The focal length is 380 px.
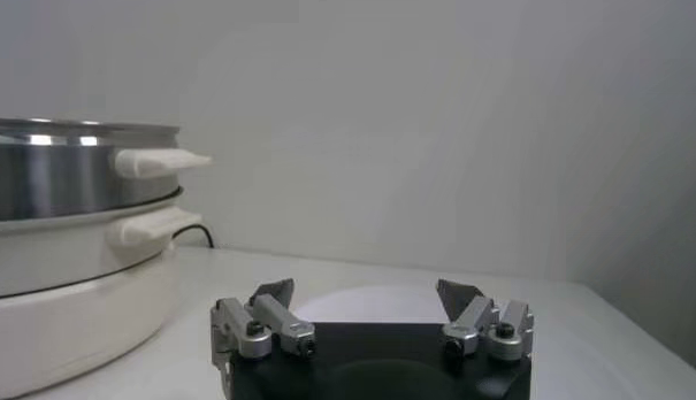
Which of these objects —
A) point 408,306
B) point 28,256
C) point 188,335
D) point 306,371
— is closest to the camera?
point 306,371

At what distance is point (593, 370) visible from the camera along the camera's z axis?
14.10 inches

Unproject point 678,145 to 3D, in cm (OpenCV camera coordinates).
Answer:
(52.3, -8.7, 59.0)

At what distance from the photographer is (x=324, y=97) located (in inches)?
25.06

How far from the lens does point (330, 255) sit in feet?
2.234

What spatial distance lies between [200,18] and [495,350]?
0.695 metres

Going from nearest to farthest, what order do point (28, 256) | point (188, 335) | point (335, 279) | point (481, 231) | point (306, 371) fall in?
point (306, 371) < point (28, 256) < point (188, 335) < point (335, 279) < point (481, 231)

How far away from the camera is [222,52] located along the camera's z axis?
64.8cm

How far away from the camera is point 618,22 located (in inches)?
22.41

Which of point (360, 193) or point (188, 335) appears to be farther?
point (360, 193)

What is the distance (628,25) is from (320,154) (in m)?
0.520

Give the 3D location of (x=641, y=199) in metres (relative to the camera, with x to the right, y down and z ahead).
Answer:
(0.480, -0.001, 0.609)

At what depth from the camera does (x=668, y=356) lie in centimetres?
41.2

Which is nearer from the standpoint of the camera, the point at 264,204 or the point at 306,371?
the point at 306,371

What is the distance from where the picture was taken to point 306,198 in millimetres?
670

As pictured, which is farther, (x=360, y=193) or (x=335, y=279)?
(x=360, y=193)

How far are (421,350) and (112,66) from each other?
767 millimetres

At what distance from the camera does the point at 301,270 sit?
614 millimetres

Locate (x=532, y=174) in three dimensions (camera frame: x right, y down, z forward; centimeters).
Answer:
(30.5, -4.3, 62.1)

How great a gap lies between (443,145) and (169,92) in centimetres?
49.2

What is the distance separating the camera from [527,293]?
0.576 m

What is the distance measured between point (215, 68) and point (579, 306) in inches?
27.17

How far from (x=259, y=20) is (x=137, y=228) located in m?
0.453
